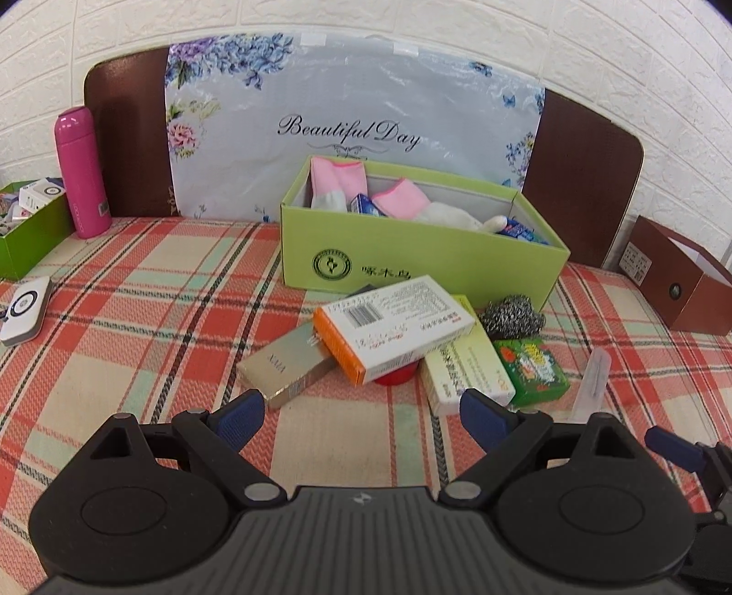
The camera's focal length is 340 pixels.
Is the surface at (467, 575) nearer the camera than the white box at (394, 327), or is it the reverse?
surface at (467, 575)
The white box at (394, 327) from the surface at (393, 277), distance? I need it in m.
0.083
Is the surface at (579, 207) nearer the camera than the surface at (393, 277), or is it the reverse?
surface at (393, 277)
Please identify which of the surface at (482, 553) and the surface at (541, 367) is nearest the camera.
surface at (482, 553)
